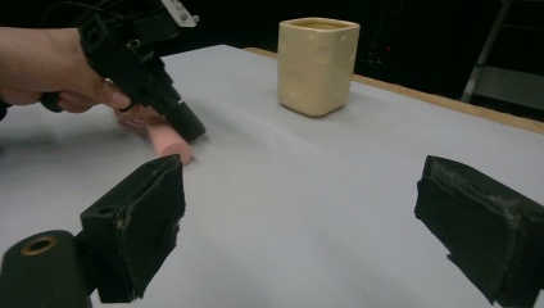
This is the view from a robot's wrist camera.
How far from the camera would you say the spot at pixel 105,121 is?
14.1 in
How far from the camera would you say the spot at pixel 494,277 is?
2.5 in
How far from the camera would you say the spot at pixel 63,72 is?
9.5 in
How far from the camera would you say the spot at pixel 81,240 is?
2.5 in
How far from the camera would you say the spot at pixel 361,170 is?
10.9 in
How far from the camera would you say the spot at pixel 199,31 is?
53.8 in
